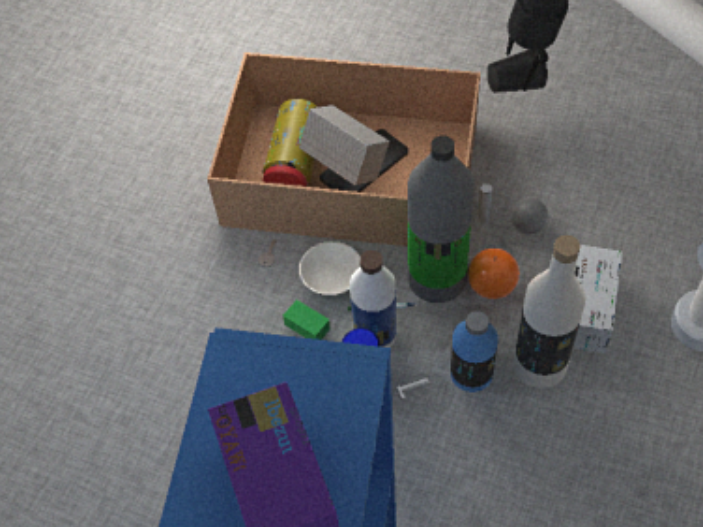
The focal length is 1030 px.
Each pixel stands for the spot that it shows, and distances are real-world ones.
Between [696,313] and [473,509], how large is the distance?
41.9 centimetres

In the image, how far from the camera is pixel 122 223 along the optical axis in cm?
164.8

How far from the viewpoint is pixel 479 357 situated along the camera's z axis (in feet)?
4.486

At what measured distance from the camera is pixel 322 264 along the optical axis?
5.184 feet

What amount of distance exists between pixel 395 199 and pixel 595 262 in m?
0.302

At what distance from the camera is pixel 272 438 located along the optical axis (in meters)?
0.782

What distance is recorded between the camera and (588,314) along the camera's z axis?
143.7 cm

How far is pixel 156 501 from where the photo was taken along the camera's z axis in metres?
1.384

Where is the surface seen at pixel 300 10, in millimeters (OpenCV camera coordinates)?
(-94, -459, 1895)

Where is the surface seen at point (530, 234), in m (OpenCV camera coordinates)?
(0.273, -0.044, 1.580)

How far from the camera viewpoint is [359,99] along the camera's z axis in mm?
1718

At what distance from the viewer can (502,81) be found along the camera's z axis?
5.259 ft

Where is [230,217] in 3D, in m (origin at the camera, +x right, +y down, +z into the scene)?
(-0.188, -0.071, 1.610)

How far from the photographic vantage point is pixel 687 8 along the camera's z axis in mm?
1207
